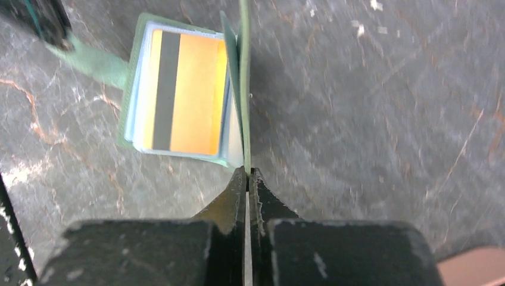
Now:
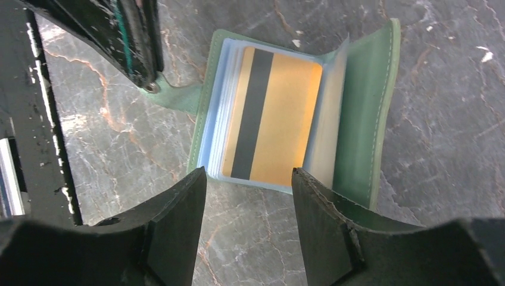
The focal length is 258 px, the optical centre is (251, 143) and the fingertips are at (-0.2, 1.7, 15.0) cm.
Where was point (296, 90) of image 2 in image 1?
[205, 65]
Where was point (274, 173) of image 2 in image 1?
[194, 144]
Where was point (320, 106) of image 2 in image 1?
[228, 81]
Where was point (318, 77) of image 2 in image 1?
[224, 53]
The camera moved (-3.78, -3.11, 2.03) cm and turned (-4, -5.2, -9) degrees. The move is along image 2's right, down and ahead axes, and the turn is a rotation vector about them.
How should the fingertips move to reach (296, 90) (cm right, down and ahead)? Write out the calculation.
In image 1: (205, 65)
Lens distortion: small
Corrected for the turn = (205, 65) rotated by (4, 5.2, 9) degrees = (242, 41)
Parallax in x = 242 − 296 = -54 px
Pixels from centre = 242 − 251 = -9 px
Depth = (focal length × move right − pixels from centre × move ahead) / parallax = (258 × (-3.78) − (-9) × 2.03) / (-54) = (-975.24 − (-18.27)) / (-54) = -956.97 / (-54) = 17.7 cm
Right of the camera = (x − centre x) × depth / focal length = (296 − 251) × 17.7 / 258 = 3.1 cm
Down from the camera = (y − centre y) × depth / focal length = (90 − 143) × 17.7 / 258 = -3.6 cm
Offset = (right, down, depth) − fingertips = (3.1, -3.6, 17.7) − (-0.2, 1.7, 15.0) = (3.3, -5.3, 2.7) cm
Would the fingertips close on that exact spot? no
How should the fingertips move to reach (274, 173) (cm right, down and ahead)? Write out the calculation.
In image 1: (194, 144)
Lens distortion: small
Corrected for the turn = (194, 144) rotated by (4, 5.2, 9) degrees = (220, 119)
Parallax in x = 220 − 274 = -54 px
Pixels from centre = 220 − 251 = -31 px
Depth = (focal length × move right − pixels from centre × move ahead) / parallax = (258 × (-3.78) − (-31) × 2.03) / (-54) = (-975.24 − (-62.93)) / (-54) = -912.31 / (-54) = 16.9 cm
Right of the camera = (x − centre x) × depth / focal length = (274 − 251) × 16.9 / 258 = 1.5 cm
Down from the camera = (y − centre y) × depth / focal length = (173 − 143) × 16.9 / 258 = 2.0 cm
Offset = (right, down, depth) − fingertips = (1.5, 2.0, 16.9) − (-0.2, 1.7, 15.0) = (1.7, 0.3, 1.9) cm
Would the fingertips close on that exact spot? maybe
